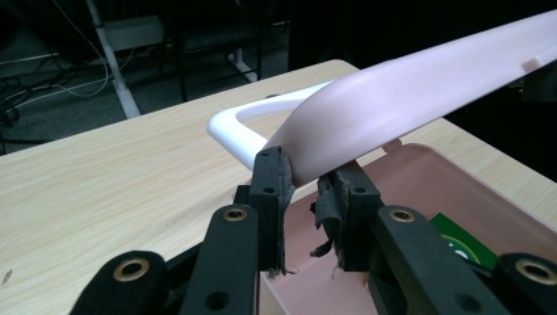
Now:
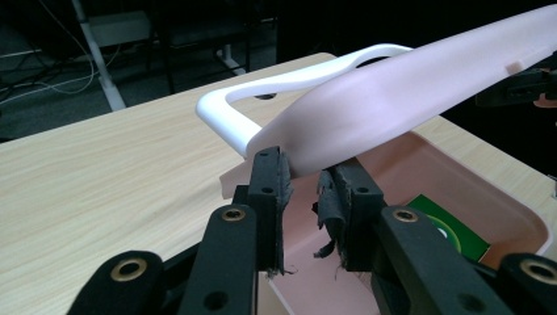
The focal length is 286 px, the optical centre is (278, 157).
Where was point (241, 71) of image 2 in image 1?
[252, 75]
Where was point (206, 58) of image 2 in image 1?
[218, 62]
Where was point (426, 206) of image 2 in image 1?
[446, 226]
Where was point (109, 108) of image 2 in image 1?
[122, 112]
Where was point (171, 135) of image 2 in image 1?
[183, 144]
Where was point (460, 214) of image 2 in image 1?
[480, 235]
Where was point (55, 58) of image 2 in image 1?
[71, 61]
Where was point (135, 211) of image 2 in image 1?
[148, 222]
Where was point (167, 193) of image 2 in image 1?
[179, 204]
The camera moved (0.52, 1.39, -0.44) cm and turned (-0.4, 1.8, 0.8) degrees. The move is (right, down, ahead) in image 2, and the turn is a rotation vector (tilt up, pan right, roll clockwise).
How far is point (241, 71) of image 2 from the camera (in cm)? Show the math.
In image 1: (252, 75)
Lens distortion: small
With the camera's turn undone = (252, 75) rotated by (0.4, -1.8, -0.8) degrees = (242, 73)
Disparity in y = 73 - 71 = 2 px, too small to triangulate
Depth: about 182.2 cm
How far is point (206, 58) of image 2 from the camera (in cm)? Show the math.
In image 1: (218, 62)
Lens distortion: small
With the camera's turn undone = (218, 62) rotated by (0.4, -1.8, -0.8) degrees = (207, 60)
Disparity in y = 60 - 58 = 2 px, too small to triangulate
Depth: about 193.5 cm
